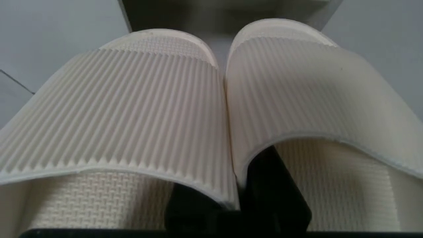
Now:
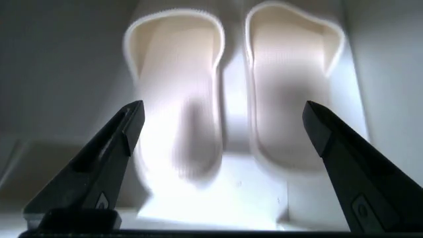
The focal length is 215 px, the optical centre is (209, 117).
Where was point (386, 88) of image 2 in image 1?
out of view
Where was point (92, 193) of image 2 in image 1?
on the gripper
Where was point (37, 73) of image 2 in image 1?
out of view
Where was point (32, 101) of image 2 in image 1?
out of view
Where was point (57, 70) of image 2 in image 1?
out of view
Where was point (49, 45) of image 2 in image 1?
out of view
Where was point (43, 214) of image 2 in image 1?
on the gripper
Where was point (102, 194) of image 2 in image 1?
on the gripper
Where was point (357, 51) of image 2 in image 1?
out of view
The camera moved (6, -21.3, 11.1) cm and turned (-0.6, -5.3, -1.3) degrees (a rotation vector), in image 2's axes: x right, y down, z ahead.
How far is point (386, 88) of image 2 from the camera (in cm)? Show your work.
Same point in image 1: out of view, so can't triangulate
Estimated depth ≈ 15.4 cm
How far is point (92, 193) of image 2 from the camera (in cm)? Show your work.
Same point in image 1: it moves with the camera, so can't triangulate
Estimated depth ≈ 7.0 cm
